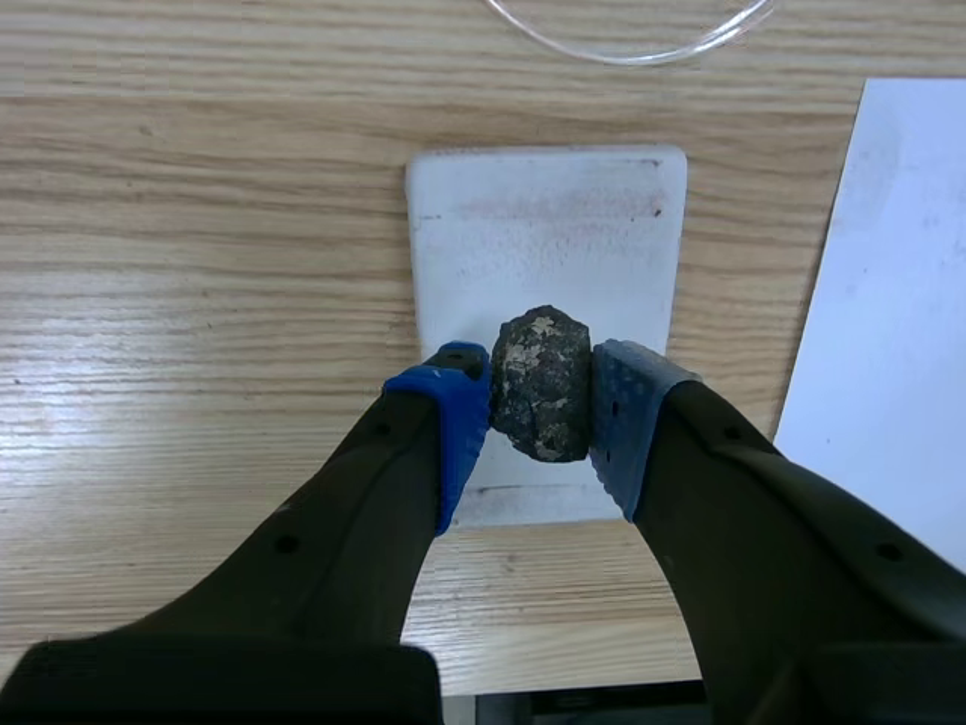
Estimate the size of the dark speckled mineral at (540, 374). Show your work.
Actual span: about 3.4 cm
Opposite edges: (539, 459), (542, 307)
Span in pixels = sqrt((542 - 539)^2 + (459 - 307)^2) = 152 px
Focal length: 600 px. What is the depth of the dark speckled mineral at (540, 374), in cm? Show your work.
Distance = focal length * actual span / span in pixels = 600 * 3.4 / 152 = 13.4 cm
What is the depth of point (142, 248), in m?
0.140
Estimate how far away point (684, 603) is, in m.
0.107
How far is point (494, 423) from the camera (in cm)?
13.6
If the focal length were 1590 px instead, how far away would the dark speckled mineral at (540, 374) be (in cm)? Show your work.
Distance = focal length * actual span / span in pixels = 1590 * 3.4 / 152 = 35.6 cm
